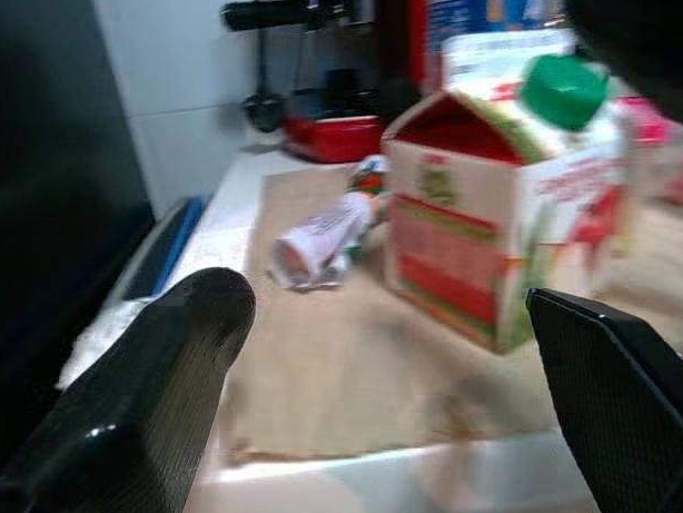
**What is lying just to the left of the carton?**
a crumpled wrapper

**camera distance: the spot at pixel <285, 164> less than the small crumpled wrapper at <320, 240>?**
no

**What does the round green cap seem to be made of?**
It seems to be made of plastic.

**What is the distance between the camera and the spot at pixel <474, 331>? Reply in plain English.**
176 millimetres.

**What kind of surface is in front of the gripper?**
a countertop with a brown sheet on it

